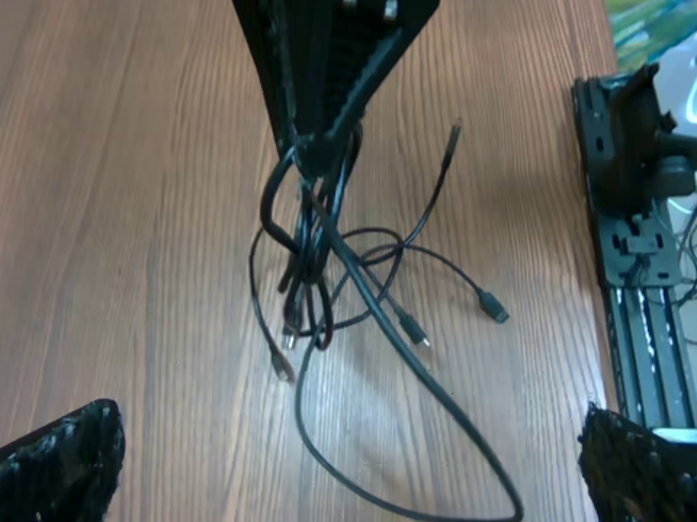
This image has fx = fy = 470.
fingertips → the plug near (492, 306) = 39.7 cm
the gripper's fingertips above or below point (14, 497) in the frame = above
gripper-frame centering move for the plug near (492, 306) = right by 13.2 cm / down by 17.5 cm
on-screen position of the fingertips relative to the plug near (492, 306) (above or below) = below
